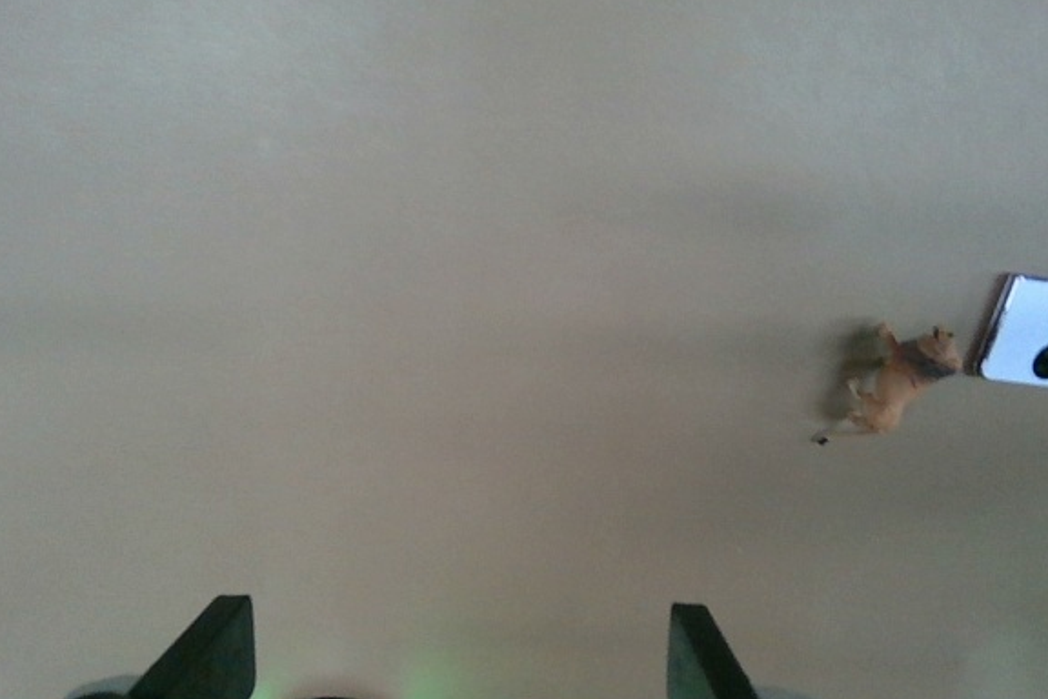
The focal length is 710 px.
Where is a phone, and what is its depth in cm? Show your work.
Position in the image: (1034, 328)
Edges: (1026, 384), (1041, 279)
Apparent span = √((1041 - 1026)² + (384 - 279)²) = 106 px
Physical span ≈ 8.4 cm
Distance = focal length × physical span / apparent span = 710 × 8.4 / 106 = 56.3 cm
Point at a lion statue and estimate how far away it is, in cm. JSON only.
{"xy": [896, 377], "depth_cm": 52.7}
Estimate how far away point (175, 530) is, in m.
0.618
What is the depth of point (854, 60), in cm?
49.2
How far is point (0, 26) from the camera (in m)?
0.474
